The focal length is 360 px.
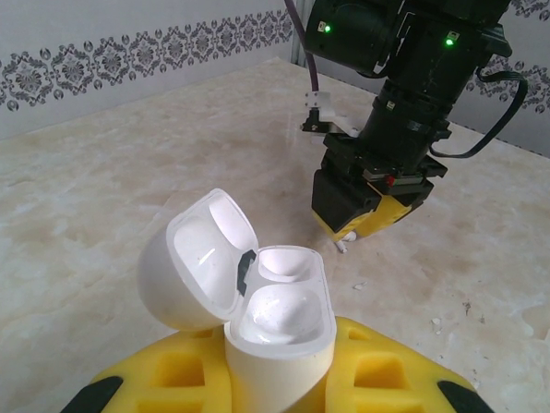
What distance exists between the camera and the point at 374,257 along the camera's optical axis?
1.232 feet

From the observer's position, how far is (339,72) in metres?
0.829

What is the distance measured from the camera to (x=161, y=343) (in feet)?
0.240

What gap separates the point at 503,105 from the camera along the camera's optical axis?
64.1 centimetres

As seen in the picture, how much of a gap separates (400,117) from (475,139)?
40.2cm

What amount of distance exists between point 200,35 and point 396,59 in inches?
19.28

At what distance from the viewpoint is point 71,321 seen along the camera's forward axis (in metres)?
0.295

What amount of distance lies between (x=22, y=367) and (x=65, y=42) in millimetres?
430

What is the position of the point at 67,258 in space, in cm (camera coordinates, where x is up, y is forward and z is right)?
(-4.9, 34.4, -19.8)

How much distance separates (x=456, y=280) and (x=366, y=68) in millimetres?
226

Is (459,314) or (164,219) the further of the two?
(164,219)

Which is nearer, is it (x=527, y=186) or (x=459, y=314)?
(x=459, y=314)

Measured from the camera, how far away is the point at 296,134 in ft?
1.851

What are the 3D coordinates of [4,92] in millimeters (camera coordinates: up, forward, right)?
(148, 471, -354)

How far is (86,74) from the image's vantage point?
0.537 meters

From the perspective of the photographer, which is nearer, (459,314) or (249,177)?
(459,314)

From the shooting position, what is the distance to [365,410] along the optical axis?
0.057m

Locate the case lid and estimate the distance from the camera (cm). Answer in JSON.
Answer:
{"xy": [197, 260], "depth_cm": 6.8}

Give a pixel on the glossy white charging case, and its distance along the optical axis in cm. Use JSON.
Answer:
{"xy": [280, 326], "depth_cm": 7.1}
